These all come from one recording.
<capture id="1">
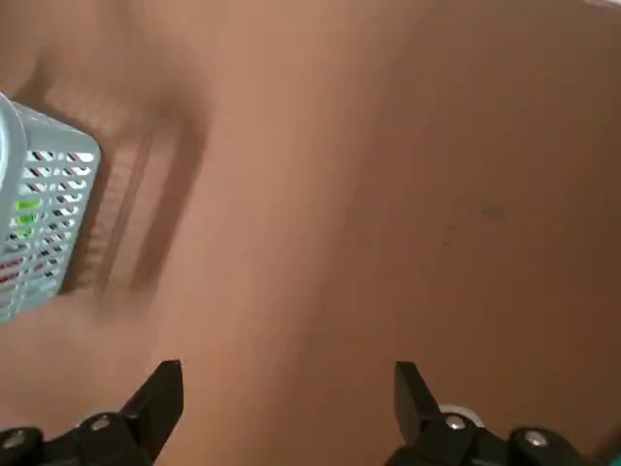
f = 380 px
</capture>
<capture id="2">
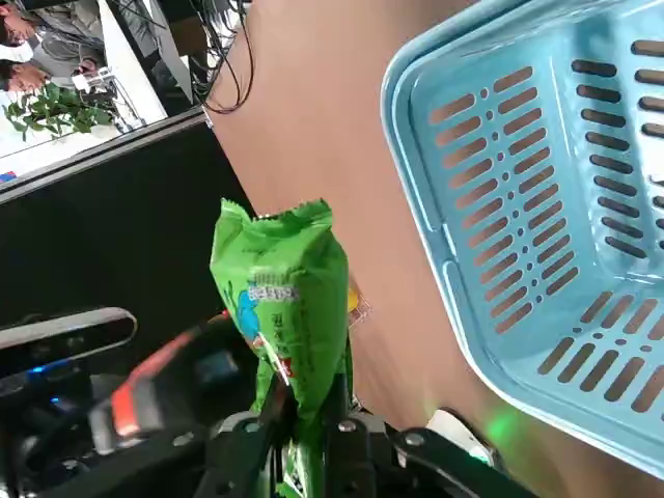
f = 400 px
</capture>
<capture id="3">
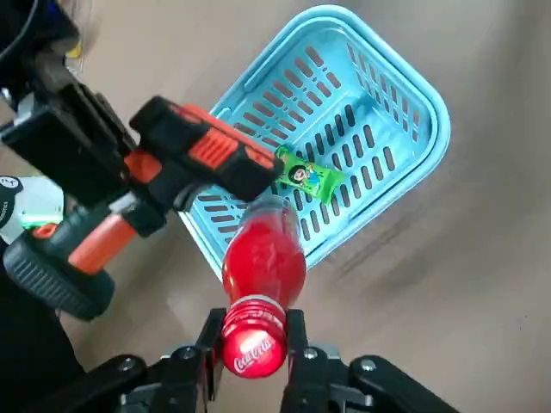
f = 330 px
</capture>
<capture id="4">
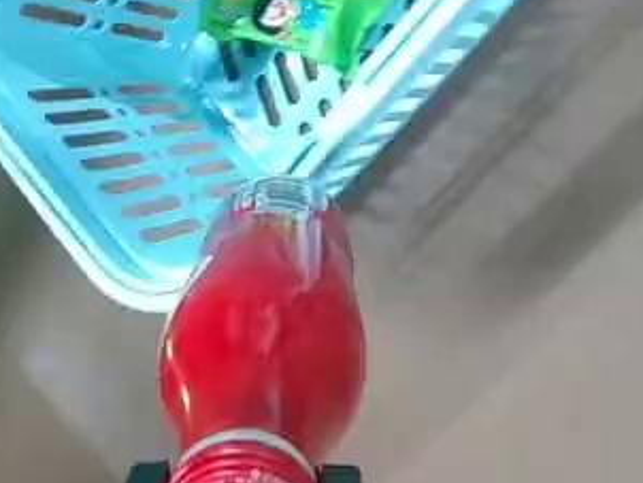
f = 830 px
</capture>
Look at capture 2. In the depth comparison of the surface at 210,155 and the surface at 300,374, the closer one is the surface at 300,374.
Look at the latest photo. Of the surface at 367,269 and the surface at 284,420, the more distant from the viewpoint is the surface at 367,269.
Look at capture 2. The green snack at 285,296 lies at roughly one hundred sixteen millimetres from the camera.
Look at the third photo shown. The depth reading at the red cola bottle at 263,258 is one hundred seventy-five millimetres.
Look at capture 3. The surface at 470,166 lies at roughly four hundred fifty-eight millimetres from the camera.
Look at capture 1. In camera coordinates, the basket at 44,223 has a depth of four hundred fifty-seven millimetres.
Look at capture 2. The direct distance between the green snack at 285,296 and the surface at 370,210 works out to six hundred forty-seven millimetres.
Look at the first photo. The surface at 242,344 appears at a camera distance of five hundred forty-two millimetres.
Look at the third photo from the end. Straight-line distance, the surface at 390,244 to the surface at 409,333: two hundred thirty-five millimetres.
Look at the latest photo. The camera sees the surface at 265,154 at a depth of five hundred seventy-eight millimetres.
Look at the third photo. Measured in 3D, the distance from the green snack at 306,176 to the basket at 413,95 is two hundred twenty-one millimetres.
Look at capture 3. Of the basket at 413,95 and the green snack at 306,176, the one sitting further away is the green snack.
